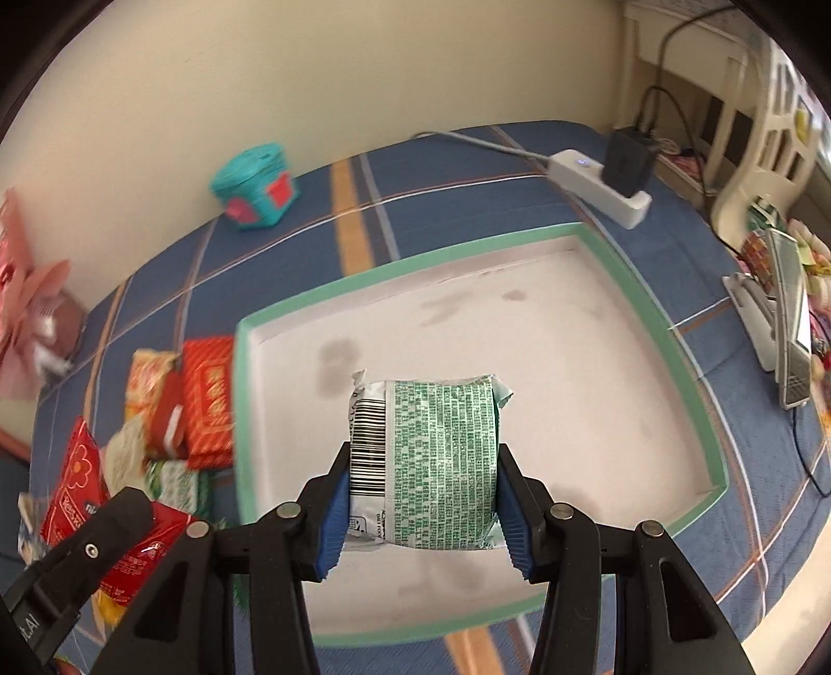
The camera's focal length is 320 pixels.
### If x were measured leftward from the right edge, which of the white power strip and the image centre would have the higher x, the centre or the object?
(a) the centre
(b) the object
a

### Pushing a blind up over this picture from the bottom, which disappears first: the black plug or the green packet seen at (x=425, y=441)?
(a) the green packet
(b) the black plug
a

### Leave the rightmost of the two items and take the other. Which one gets taken, the green packet seen at (x=425, y=441) or the white power strip?
(a) the white power strip
(b) the green packet
b

### In which direction, leftward or rightward from the camera, would a sideways sweep of the black plug bring it into contact with the green packet seen at (x=425, y=441)?
(a) rightward
(b) leftward
b

### Printing this photo line by line beginning at the top, would the white power strip start printing earlier than the green packet seen at (x=425, y=441)?
(a) no
(b) yes
b

